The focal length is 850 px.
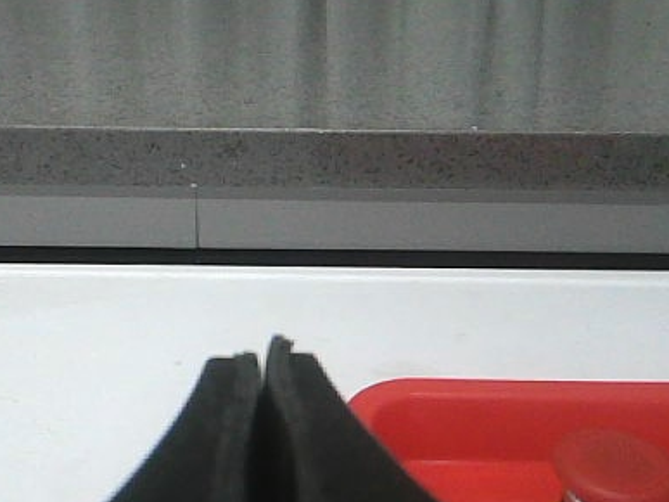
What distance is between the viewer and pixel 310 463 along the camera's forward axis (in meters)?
0.089

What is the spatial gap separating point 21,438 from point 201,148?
213 mm

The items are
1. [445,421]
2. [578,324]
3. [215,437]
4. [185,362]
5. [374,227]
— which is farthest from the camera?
[374,227]

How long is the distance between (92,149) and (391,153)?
0.190 metres

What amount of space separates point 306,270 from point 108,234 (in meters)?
0.137

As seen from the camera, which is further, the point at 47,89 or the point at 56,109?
the point at 47,89

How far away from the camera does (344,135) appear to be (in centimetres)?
53.2

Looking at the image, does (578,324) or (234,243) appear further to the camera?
(234,243)

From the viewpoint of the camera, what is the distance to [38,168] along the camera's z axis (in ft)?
1.737

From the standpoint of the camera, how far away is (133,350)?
0.474 meters

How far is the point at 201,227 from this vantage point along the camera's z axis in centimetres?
56.9

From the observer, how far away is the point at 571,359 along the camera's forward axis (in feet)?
1.605

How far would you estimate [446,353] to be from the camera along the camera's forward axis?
0.488m

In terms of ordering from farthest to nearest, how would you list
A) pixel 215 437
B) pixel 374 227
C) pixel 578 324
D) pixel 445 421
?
pixel 374 227 → pixel 578 324 → pixel 445 421 → pixel 215 437

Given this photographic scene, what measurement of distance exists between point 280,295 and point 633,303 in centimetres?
21.8

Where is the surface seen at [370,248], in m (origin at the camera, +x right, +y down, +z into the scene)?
(0.025, -0.002, 0.585)

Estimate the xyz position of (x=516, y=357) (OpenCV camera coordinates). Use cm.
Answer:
(10.1, 5.9, 48.9)

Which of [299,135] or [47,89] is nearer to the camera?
[299,135]

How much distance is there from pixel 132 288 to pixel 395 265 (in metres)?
0.178

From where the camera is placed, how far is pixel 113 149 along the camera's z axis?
527 mm

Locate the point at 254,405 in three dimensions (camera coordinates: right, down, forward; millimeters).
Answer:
(-10, 19, 107)

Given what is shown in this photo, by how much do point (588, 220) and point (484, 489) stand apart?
0.816ft

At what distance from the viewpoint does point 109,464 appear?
38.8cm
